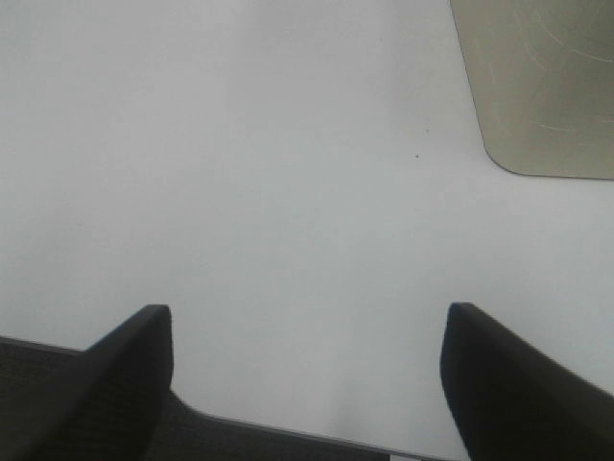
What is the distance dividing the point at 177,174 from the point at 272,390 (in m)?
0.185

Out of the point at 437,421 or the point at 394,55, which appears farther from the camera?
the point at 394,55

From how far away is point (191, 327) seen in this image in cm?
32.1

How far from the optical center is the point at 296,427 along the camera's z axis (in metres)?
0.291

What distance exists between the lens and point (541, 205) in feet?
1.282

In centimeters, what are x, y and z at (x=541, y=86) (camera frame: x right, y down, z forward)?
(16.6, -9.0, 34.4)

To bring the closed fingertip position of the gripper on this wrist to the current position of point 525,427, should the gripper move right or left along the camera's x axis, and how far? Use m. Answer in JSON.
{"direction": "right", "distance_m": 0.037}

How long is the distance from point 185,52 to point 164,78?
1.53 inches

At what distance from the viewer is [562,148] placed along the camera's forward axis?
0.377 m

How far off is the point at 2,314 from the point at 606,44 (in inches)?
16.61

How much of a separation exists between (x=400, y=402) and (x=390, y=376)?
1.7 cm

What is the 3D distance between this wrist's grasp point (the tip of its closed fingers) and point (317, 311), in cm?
21.4

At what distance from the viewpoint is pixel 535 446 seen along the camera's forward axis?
0.260 ft

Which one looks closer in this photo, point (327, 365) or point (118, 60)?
point (327, 365)

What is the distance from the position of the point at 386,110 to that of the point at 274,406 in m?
0.269

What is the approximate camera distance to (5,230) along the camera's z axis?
0.353 metres

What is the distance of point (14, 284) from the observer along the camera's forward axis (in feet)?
1.088

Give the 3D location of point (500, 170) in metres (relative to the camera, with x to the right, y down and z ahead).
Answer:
(0.163, -0.037, 0.407)

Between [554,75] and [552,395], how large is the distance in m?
0.311

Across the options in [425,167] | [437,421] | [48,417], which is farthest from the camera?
[425,167]

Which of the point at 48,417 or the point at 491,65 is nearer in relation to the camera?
the point at 48,417

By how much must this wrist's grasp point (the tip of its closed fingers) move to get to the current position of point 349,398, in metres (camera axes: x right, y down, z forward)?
(0.026, 0.084, 0.181)

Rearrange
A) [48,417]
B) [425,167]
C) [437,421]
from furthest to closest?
[425,167]
[437,421]
[48,417]

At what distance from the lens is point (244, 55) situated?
463mm

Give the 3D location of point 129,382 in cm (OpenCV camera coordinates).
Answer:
(-3.4, 3.3, 9.3)

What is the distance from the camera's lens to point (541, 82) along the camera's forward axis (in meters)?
0.342

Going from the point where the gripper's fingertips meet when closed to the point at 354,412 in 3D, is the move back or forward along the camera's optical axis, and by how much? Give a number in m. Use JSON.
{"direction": "forward", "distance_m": 0.177}
